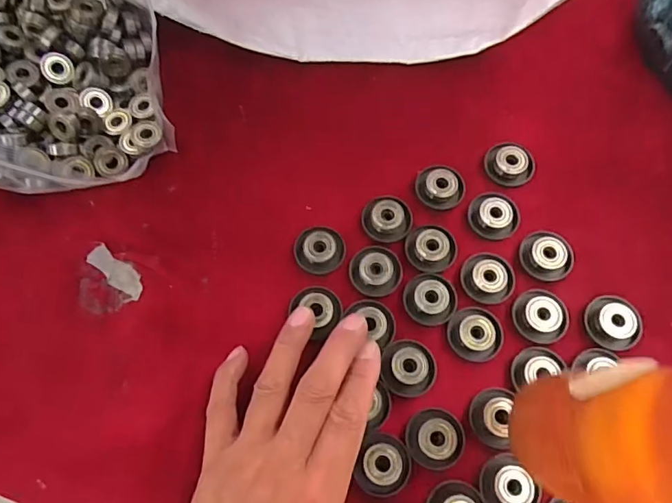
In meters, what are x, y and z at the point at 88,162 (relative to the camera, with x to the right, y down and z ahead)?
(-0.167, -0.060, 0.330)

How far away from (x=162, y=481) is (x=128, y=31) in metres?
0.31

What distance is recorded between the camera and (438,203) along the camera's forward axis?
343 millimetres

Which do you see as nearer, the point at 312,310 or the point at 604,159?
the point at 312,310

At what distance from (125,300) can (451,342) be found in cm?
20.9

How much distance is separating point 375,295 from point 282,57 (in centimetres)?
19.4

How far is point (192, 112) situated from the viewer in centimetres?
35.8

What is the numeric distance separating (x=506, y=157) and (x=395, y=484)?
0.725 ft

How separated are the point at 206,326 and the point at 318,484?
0.398 feet

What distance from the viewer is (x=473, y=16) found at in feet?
1.26

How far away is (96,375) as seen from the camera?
1.017ft

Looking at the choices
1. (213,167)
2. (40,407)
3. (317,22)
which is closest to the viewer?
(40,407)

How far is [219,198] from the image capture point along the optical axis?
0.35m

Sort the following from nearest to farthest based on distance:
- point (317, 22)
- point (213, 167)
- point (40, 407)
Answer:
point (40, 407)
point (213, 167)
point (317, 22)

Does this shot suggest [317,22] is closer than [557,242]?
No

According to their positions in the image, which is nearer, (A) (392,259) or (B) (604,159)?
(A) (392,259)

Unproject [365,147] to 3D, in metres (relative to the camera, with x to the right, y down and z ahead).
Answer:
(0.021, -0.076, 0.365)

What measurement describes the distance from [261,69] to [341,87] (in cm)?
6.2

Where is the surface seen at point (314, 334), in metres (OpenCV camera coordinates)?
(-0.013, 0.050, 0.298)

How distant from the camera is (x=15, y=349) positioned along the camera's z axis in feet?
1.04

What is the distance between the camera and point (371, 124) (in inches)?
14.55

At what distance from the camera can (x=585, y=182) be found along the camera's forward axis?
352 millimetres

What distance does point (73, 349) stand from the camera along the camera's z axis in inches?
12.52
